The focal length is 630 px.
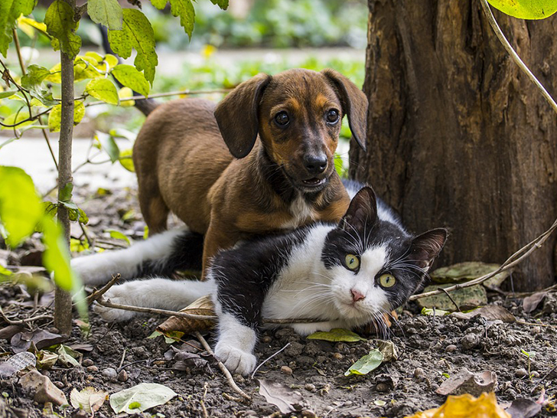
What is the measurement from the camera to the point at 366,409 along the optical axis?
7.30ft

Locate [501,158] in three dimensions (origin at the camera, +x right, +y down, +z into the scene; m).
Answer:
(1.16, -0.26, 3.30)

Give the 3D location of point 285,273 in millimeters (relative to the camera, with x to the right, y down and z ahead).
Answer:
(31, 307, 3006)

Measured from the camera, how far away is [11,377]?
7.36ft

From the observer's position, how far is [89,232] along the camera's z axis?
177 inches

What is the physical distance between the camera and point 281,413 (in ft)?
7.18

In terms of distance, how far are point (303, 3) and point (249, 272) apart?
42.3 feet

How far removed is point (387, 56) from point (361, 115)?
43 centimetres

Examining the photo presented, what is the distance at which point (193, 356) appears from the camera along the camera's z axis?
254cm

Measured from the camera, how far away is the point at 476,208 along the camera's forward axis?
342 centimetres

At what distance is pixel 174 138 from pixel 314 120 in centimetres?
116

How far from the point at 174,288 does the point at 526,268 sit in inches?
74.0

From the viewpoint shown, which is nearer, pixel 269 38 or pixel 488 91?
pixel 488 91

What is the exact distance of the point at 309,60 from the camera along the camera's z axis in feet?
32.9

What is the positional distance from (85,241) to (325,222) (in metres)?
1.63

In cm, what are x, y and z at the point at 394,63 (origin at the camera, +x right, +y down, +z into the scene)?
(64, -79, 348)

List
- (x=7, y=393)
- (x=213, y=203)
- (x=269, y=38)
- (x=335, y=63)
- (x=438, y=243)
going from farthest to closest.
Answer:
(x=269, y=38), (x=335, y=63), (x=213, y=203), (x=438, y=243), (x=7, y=393)

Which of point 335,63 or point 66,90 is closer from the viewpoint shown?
point 66,90

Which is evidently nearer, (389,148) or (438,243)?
(438,243)

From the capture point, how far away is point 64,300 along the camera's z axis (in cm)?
263

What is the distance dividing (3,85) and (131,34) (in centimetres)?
181

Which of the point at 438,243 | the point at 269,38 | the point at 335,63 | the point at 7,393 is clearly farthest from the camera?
the point at 269,38

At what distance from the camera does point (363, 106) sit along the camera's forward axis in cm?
332
